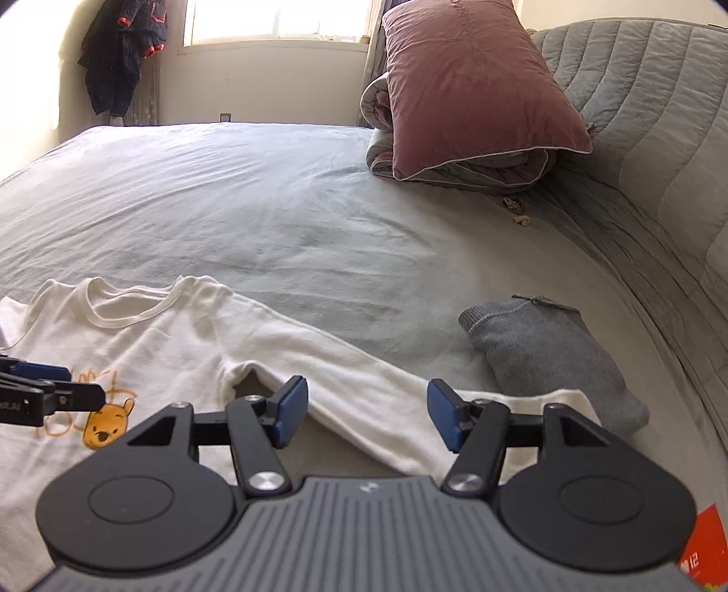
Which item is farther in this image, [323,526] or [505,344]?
[505,344]

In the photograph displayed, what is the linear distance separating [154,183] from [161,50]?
220.0 cm

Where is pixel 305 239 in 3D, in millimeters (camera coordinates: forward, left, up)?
(508, 93, 96)

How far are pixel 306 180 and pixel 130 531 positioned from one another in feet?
2.47

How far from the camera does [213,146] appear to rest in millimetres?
907

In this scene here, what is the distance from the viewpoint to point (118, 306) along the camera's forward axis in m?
0.33

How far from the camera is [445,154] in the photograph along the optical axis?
615mm

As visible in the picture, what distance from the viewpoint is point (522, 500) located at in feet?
0.16

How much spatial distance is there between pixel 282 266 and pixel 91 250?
347 millimetres

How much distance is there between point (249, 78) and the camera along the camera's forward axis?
1954 mm

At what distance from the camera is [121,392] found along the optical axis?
0.25 metres

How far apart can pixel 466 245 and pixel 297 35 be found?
2378mm

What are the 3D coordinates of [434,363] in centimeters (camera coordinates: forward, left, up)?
(34.7, -7.2, -6.4)

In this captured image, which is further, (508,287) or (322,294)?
(508,287)

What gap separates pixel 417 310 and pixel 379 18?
2.18 metres

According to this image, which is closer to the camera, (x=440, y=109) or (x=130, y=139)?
(x=440, y=109)

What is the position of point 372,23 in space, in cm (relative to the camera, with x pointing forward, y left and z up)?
(178.5, -4.2, 196.4)

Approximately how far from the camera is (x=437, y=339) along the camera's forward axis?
1.223 feet

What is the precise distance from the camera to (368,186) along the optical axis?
0.73m

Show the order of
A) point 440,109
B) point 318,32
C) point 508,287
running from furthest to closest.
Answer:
point 318,32 > point 440,109 > point 508,287

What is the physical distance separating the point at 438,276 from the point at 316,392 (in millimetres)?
252

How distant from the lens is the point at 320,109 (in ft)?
7.01

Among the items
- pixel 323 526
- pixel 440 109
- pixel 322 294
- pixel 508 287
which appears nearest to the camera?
pixel 323 526
